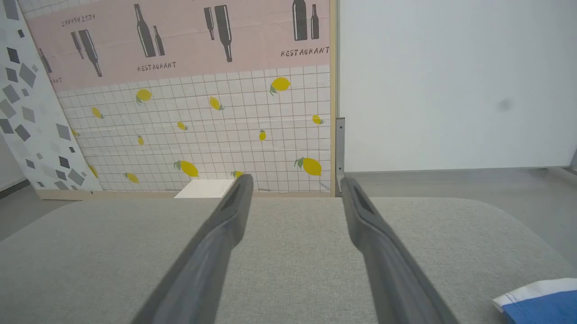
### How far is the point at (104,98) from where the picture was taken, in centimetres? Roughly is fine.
95

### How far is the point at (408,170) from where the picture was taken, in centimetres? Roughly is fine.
111

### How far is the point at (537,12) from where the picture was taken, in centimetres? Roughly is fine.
78

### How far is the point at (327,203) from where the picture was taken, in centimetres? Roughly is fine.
47

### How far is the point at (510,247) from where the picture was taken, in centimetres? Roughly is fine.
33

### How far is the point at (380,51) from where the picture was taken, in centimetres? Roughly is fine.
90

